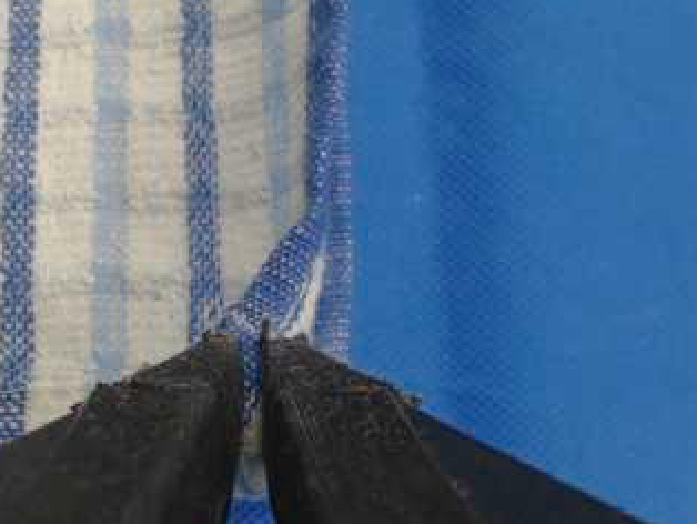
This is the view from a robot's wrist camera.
Between the spot at <356, 400> and the spot at <649, 447>, the greater distance from the camera belongs to the spot at <649, 447>.
The distance between the lens and the spot at <447, 396> is 0.232 metres.
The spot at <425, 207> is at a depth of 0.239 metres.
The estimated distance from the spot at <447, 396> to the spot at <649, 447> is 0.036 metres.
Of the spot at <134, 283> and the spot at <635, 314>, the more distant from the viewpoint is the spot at <635, 314>.
